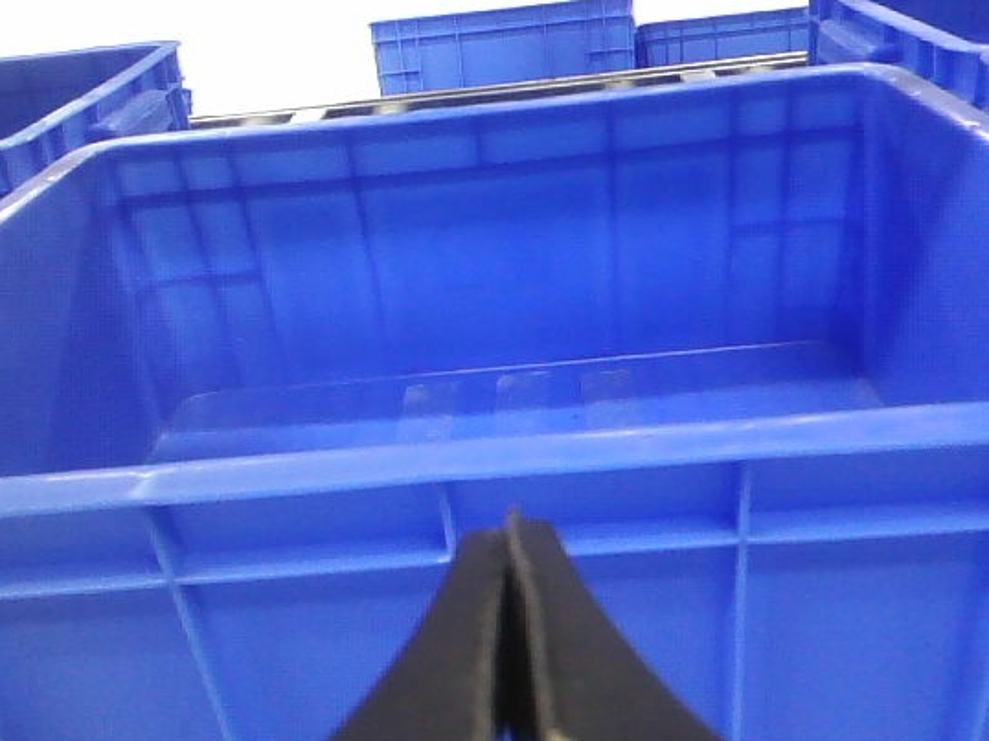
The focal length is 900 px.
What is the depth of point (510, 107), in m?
0.47
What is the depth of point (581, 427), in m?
0.48
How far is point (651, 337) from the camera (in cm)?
52.3
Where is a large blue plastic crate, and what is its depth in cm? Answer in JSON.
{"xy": [572, 37], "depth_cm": 138.8}
